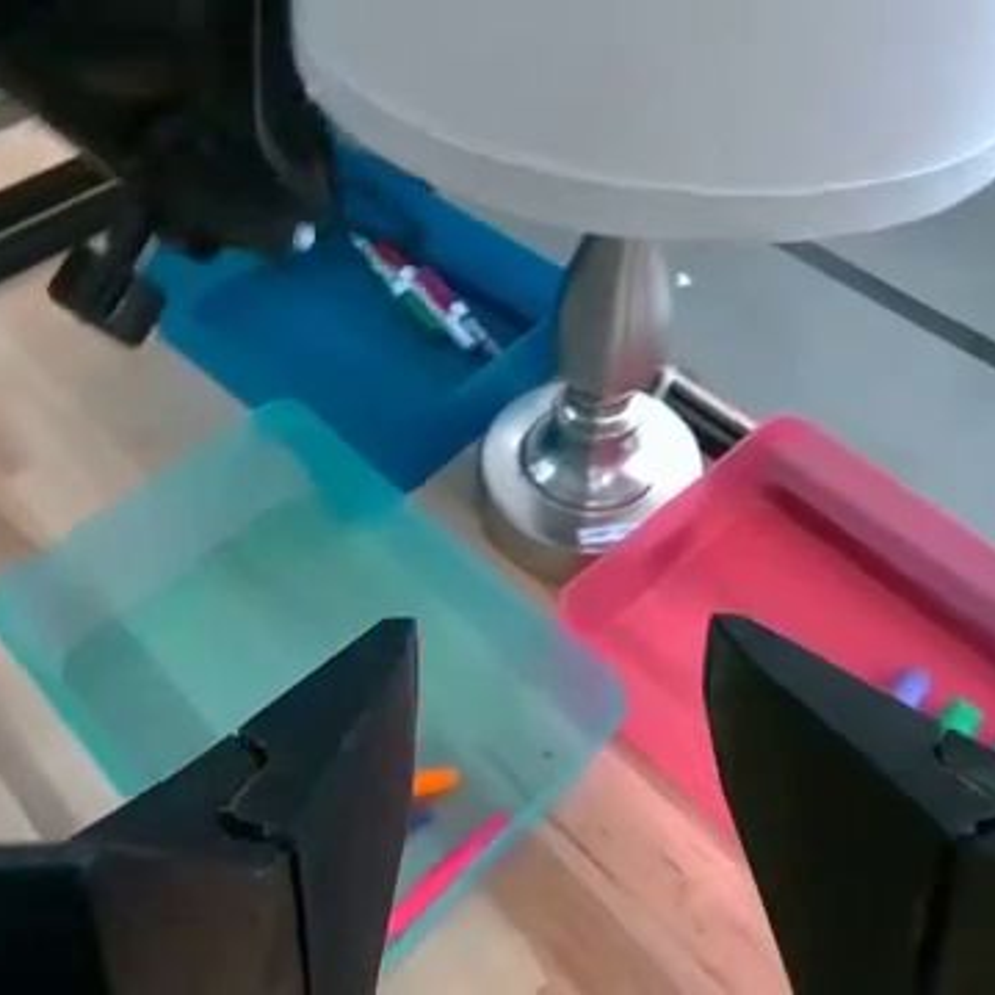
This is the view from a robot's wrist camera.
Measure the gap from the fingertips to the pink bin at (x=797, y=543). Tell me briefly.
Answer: Roughly 0.430 metres.
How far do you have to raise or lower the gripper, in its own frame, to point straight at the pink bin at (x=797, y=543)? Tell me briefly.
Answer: Move the gripper 0.146 metres down.
